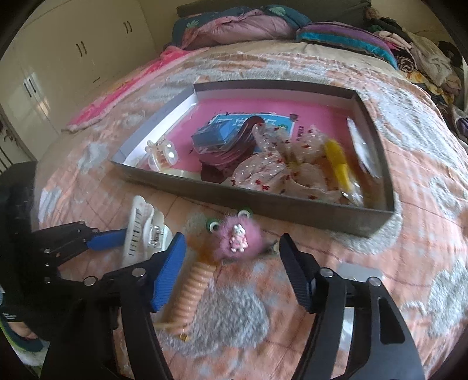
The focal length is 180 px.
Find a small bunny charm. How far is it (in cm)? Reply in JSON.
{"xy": [237, 242], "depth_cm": 11.4}
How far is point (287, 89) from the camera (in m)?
0.252
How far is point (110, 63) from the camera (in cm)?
146.5
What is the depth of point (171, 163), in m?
0.201
